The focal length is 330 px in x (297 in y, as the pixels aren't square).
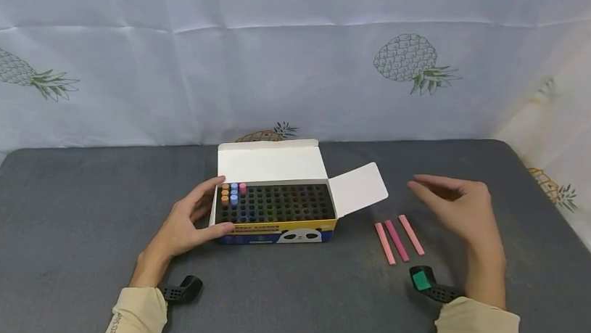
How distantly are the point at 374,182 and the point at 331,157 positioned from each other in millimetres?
207

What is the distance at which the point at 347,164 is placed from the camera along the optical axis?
67.3 cm

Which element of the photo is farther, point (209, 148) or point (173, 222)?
point (209, 148)

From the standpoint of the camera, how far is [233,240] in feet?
1.67

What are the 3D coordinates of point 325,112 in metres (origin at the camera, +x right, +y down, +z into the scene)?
(0.053, -0.109, 0.622)

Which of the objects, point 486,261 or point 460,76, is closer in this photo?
point 486,261

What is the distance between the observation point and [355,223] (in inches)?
22.70

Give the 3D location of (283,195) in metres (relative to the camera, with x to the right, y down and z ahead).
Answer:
(-0.019, 0.051, 0.527)

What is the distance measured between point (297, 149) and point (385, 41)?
22.2cm

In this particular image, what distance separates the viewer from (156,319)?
0.40m

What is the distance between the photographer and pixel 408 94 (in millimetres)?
611

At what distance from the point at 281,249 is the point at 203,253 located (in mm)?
123

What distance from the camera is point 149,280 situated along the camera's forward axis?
42.3 cm

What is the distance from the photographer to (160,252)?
44.6 cm

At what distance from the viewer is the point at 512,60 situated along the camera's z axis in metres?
0.57

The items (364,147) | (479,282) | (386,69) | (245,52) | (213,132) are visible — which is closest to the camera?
(479,282)

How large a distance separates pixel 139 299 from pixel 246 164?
0.26 metres

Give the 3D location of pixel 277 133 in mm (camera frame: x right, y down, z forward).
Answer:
(-35, -70, 647)

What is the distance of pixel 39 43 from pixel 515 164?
0.84 m

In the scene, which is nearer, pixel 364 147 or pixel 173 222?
pixel 173 222

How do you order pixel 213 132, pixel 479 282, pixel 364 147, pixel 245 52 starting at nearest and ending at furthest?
pixel 479 282 < pixel 245 52 < pixel 213 132 < pixel 364 147

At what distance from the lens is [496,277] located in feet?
1.41

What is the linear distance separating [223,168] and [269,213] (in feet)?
0.37
